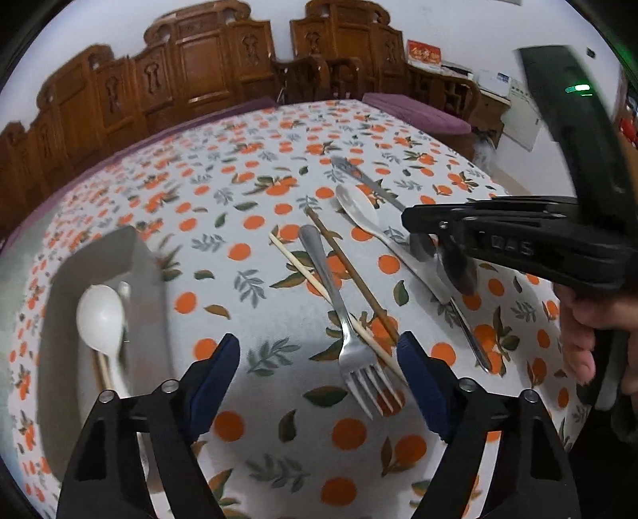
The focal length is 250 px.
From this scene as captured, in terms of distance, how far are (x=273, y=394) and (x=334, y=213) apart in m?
0.181

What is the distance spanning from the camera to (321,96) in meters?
0.594

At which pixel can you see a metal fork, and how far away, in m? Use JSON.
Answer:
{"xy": [343, 319], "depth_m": 0.174}

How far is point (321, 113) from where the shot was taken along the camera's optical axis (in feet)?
1.545

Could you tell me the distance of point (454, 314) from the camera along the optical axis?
0.177 meters

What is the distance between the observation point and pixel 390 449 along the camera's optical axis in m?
0.119

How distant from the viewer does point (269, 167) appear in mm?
312

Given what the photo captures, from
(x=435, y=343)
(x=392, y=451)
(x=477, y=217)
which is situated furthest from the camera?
(x=435, y=343)

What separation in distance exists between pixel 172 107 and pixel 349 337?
123.9cm

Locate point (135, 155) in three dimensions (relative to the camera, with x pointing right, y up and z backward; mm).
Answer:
(-429, 272, -407)

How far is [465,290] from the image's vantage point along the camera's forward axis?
145 millimetres

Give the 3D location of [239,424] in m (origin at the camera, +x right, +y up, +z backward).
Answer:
(-0.051, -0.098, -0.129)

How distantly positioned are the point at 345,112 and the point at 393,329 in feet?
1.691

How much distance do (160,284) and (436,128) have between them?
1.033m

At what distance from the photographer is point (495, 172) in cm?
129.9

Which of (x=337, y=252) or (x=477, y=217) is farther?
(x=337, y=252)

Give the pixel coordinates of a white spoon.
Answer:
(100, 315)

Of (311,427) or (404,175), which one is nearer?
(311,427)

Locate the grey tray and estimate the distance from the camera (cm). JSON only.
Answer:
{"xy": [148, 264], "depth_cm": 16.8}

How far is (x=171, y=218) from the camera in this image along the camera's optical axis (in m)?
0.251
